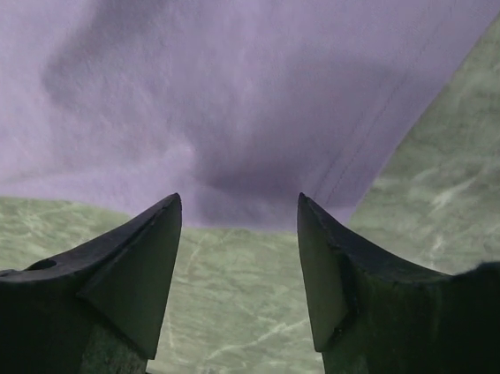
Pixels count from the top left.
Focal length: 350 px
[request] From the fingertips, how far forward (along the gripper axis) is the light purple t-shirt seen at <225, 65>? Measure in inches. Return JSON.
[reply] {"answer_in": 1.6}
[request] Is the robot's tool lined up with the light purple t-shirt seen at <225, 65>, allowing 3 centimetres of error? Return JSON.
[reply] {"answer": false}
